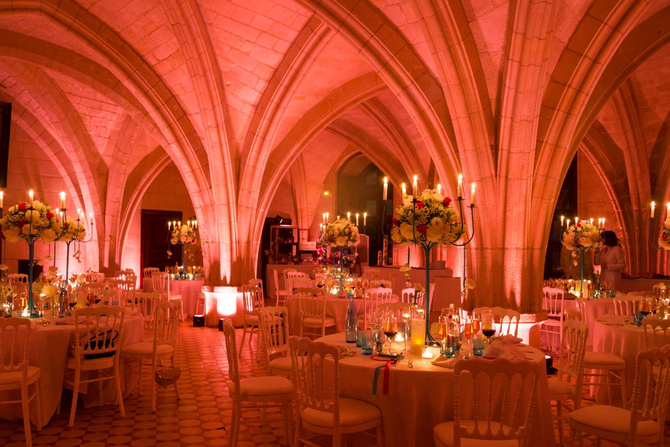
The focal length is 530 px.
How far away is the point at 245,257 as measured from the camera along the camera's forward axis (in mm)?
10516

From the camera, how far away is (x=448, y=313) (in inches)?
163

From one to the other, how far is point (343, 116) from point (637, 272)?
26.5 feet

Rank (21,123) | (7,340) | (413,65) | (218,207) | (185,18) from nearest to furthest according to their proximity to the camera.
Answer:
(7,340) → (413,65) → (185,18) → (218,207) → (21,123)

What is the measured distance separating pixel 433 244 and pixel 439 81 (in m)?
3.32

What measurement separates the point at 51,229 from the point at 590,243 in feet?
25.4

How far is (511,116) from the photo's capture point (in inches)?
248

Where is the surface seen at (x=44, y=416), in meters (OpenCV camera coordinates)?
(-2.60, 1.73, 4.78)

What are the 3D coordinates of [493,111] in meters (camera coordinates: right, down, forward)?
(1.96, -1.38, 6.58)

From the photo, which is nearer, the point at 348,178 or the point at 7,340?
the point at 7,340

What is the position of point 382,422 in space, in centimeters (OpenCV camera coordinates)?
(31, 129, 345)

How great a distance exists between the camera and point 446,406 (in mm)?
3328

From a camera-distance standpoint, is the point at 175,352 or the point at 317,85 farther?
the point at 317,85

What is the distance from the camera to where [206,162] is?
10.3 metres

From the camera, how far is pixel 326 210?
18906 mm

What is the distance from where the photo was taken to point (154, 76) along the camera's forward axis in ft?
31.5

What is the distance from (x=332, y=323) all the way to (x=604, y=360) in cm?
350

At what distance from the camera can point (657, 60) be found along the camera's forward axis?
10008 millimetres

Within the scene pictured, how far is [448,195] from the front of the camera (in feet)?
24.6

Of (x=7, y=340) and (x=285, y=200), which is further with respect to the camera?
(x=285, y=200)

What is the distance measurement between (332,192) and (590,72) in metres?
13.0

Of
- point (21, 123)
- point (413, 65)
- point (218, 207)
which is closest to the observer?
point (413, 65)

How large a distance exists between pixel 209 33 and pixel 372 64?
3186 millimetres
